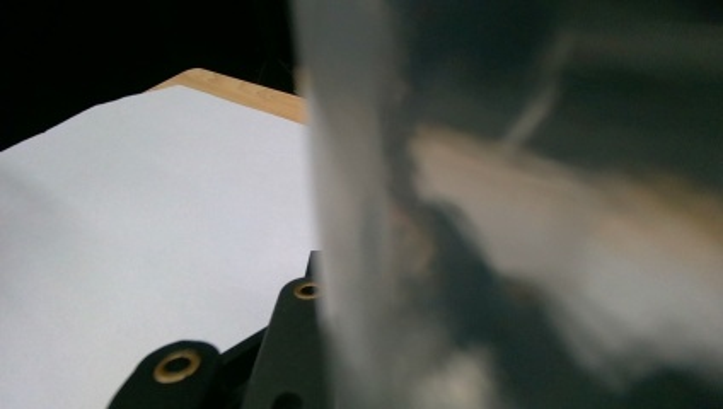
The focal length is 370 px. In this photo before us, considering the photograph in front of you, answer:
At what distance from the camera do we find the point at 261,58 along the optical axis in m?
1.521

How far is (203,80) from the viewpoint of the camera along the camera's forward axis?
1.979ft

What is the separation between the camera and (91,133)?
0.500 m

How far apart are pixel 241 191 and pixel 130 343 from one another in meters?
0.166

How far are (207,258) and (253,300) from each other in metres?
0.068

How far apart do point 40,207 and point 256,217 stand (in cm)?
25.3

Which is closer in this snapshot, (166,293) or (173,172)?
(166,293)

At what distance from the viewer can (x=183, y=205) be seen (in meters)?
0.377

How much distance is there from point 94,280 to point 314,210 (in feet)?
0.655

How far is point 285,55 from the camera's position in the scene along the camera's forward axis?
1.516m

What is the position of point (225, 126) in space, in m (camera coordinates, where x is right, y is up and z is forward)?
(-0.172, 0.101, 0.475)

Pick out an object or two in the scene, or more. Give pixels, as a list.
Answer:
- bag (512, 212)

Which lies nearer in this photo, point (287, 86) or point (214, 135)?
point (214, 135)

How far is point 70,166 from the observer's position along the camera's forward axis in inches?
17.69

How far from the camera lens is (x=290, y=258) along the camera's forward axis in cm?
31.2

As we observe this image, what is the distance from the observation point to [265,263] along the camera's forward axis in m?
0.311

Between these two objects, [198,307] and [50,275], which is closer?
[198,307]

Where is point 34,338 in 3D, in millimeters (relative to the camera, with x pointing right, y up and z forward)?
(-251, -102, 284)
